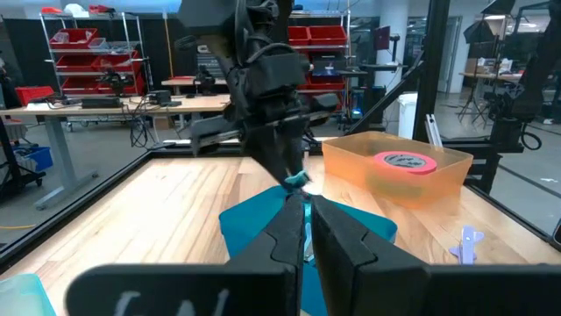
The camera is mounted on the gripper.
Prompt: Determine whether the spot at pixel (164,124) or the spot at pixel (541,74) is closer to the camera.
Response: spot at pixel (541,74)

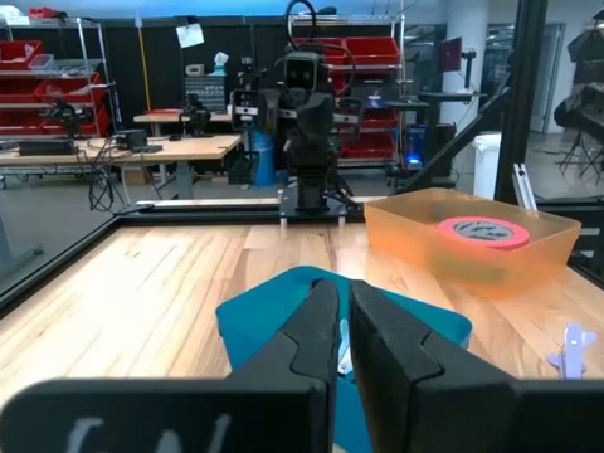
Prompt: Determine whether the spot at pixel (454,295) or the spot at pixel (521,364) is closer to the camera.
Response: spot at pixel (521,364)

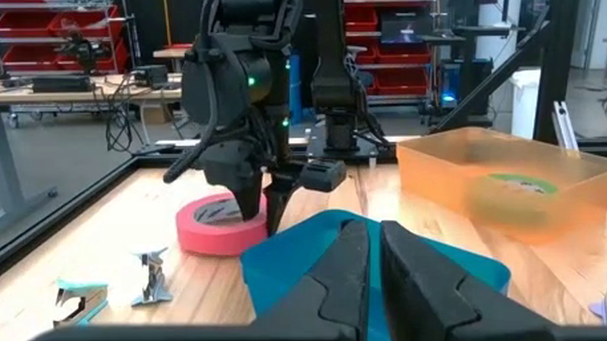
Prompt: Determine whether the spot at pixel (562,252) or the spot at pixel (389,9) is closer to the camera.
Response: spot at pixel (562,252)

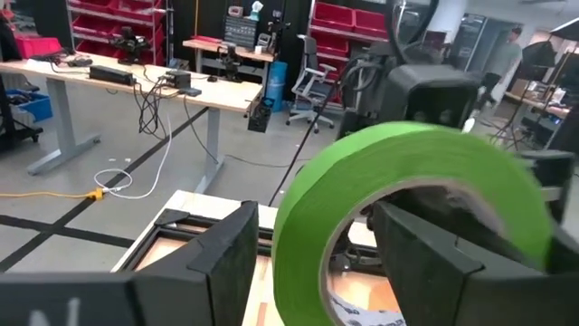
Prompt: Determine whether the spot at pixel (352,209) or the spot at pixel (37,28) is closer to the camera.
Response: spot at pixel (352,209)

